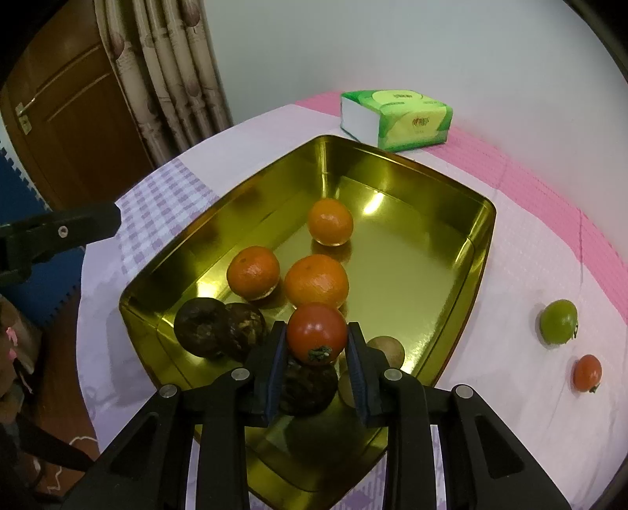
Check if the gold tin at (451, 298) is closer to camera than the red tomato at (316, 333).

no

Check if the spot at pixel (211, 195) is closer to camera than the spot at pixel (228, 452).

no

Check if the spot at pixel (306, 471) is closer to camera than the spot at pixel (481, 87).

yes

Check if the spot at pixel (372, 79) is closer to camera than the spot at pixel (431, 183).

no

What's the distance to the spot at pixel (206, 133) from the camera position? Tell me briefly.

Somewhere near 96.0 cm.

How long would a straight line from the gold tin at (451, 298) to the spot at pixel (306, 471) be? Answer in a sentence.

It comes to 15.9 cm.

